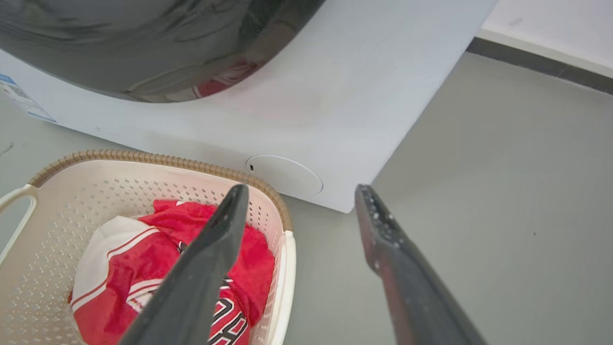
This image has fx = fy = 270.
**For this image, determine the depth of the dark baseboard at pixel (550, 64).
(A) 107.9 cm (B) 72.9 cm**
B

**camera to the spot at (58, 3) distance pls
(A) 8.5 cm (B) 4.0 cm (C) 38.0 cm (D) 18.0 cm**
D

**Given the spot at (517, 193) and the spot at (104, 292), return the one farther from the camera.
(A) the spot at (104, 292) (B) the spot at (517, 193)**
B

**Which lies at the greater depth: the spot at (67, 230) or the spot at (311, 54)?
(A) the spot at (311, 54) (B) the spot at (67, 230)**
B

**What is the distance between the camera and the spot at (576, 210)?
(A) 106.6 cm (B) 52.1 cm**
B

**So how far is the dark baseboard at pixel (550, 64) from the spot at (311, 54)?
(A) 41.6 cm (B) 85.9 cm**
B

**distance from the spot at (576, 210) to the spot at (67, 230)?
(A) 19.3 cm (B) 9.2 cm (C) 40.8 cm (D) 85.8 cm**
D

**the spot at (453, 94) further than 40 cm from cam
(A) Yes (B) No**
A

